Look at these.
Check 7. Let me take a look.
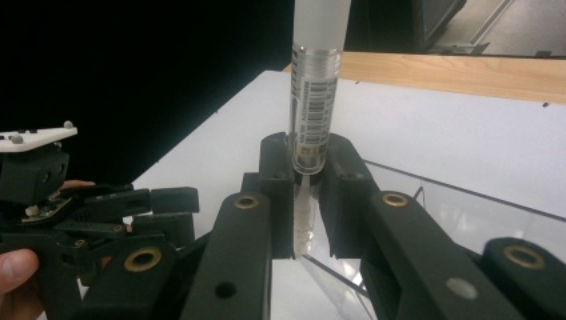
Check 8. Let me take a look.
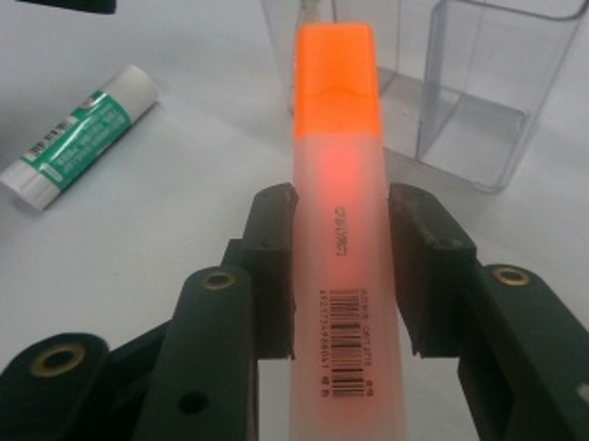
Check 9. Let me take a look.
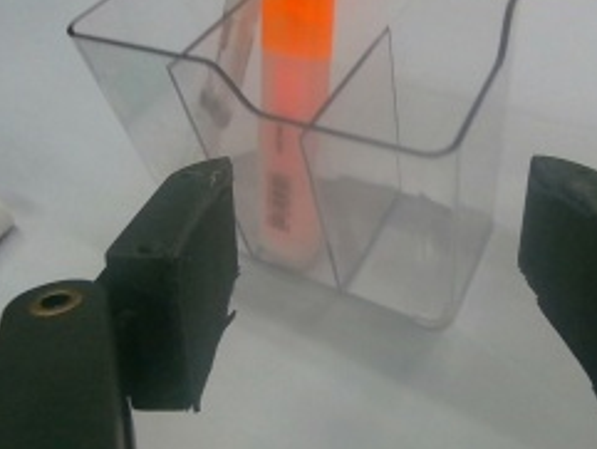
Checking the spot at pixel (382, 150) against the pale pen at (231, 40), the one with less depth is the spot at pixel (382, 150).
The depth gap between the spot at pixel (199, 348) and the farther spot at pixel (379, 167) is 0.056m.
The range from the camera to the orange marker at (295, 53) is 0.175m.
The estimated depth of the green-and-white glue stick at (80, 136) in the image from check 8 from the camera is 0.221m.
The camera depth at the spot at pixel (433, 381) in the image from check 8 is 0.144m.
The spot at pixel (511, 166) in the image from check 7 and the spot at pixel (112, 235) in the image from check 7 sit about 0.301m from each other.
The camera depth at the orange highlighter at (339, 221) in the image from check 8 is 0.088m.
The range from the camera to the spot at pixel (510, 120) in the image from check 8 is 0.147m.
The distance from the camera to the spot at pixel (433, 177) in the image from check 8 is 0.193m.
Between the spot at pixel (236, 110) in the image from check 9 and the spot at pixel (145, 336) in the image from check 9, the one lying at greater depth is the spot at pixel (236, 110) in the image from check 9.
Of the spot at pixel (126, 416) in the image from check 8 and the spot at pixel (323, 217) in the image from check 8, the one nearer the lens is the spot at pixel (126, 416) in the image from check 8.
